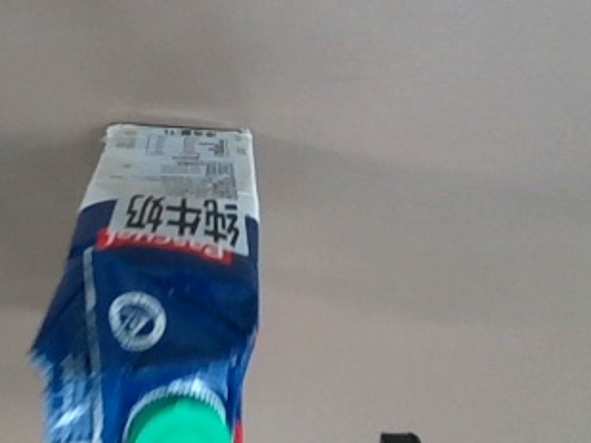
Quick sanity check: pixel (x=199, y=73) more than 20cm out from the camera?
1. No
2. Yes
2
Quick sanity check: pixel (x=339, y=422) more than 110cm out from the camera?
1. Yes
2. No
2
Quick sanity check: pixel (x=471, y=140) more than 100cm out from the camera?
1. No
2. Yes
1
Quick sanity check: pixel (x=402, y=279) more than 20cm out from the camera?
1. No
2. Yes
2
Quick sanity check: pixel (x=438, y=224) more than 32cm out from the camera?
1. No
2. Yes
2
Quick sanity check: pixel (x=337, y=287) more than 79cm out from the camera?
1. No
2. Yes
1
